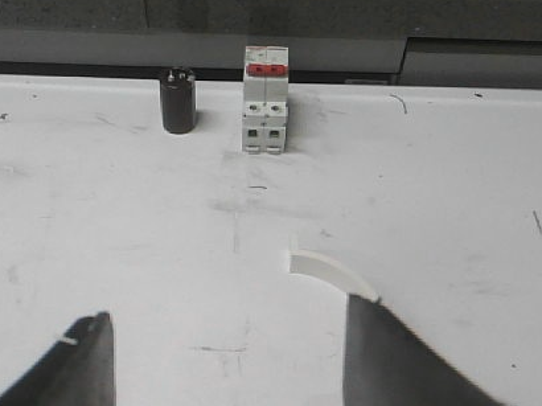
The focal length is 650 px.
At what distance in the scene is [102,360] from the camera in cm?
10.0

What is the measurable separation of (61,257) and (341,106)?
0.899 ft

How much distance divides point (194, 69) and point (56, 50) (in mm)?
129

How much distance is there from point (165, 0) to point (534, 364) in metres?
0.38

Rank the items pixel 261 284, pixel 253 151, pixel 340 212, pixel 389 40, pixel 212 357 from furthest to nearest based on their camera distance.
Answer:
pixel 389 40 → pixel 253 151 → pixel 340 212 → pixel 261 284 → pixel 212 357

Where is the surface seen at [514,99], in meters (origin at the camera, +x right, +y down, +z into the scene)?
(0.214, -0.091, 0.593)

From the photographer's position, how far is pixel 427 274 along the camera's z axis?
461 mm

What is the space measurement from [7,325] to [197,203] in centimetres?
16.1

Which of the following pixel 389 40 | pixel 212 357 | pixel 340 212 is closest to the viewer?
pixel 212 357

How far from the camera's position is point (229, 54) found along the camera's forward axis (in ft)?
1.93

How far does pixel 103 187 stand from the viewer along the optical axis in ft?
1.65

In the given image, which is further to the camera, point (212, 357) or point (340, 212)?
point (340, 212)

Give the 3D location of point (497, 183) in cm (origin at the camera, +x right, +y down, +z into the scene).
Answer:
(17.5, -1.6, 52.3)

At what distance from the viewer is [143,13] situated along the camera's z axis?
1.762 ft

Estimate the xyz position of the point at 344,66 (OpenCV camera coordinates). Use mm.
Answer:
(67, -124, 597)

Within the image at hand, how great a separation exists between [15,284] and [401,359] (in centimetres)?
39.6

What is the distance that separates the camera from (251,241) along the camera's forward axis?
1.554 feet

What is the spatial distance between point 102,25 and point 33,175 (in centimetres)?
14.3

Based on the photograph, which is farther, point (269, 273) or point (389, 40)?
point (389, 40)

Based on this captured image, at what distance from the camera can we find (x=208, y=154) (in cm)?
53.3

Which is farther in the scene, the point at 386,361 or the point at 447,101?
the point at 447,101

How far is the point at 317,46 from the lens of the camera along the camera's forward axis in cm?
57.9

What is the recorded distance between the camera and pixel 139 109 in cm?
56.8
